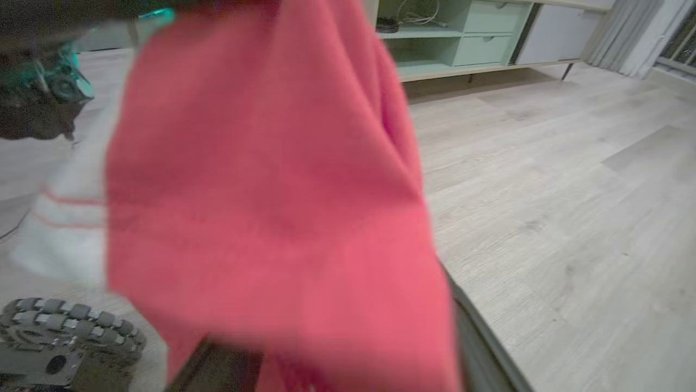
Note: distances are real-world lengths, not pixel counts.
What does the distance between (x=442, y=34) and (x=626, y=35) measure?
9.380 feet

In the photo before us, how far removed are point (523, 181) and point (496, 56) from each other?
0.934 metres

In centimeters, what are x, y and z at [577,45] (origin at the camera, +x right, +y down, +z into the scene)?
(169.2, -111.6, 192.3)

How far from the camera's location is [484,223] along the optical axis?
34.23 inches

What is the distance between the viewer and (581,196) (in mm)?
1030

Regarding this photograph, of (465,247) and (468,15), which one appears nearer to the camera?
(465,247)

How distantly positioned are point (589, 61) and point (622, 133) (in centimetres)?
201.9

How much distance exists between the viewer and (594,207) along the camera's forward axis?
0.985m

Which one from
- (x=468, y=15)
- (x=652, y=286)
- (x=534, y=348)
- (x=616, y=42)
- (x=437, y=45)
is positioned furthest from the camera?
(x=616, y=42)

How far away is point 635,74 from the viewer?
2.685 m

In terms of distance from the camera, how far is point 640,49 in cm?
258.1

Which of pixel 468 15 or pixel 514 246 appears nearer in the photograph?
pixel 514 246

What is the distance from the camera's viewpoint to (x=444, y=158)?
1136 millimetres

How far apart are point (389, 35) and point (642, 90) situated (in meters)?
2.844

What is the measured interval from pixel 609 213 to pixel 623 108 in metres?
1.565

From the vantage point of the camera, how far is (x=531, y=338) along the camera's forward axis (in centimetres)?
60.3

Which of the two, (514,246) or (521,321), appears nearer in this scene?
(521,321)

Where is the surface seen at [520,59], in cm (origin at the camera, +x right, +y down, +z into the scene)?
(108.1, -86.1, 166.8)

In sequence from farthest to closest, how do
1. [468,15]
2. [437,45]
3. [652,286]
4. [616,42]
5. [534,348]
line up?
[616,42]
[437,45]
[468,15]
[652,286]
[534,348]

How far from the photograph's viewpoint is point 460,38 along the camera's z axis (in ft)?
4.403

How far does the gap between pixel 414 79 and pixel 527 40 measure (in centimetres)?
85.0

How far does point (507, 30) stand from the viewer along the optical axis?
1.463 metres

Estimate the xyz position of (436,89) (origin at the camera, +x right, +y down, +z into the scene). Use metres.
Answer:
(0.574, -0.692, 1.741)
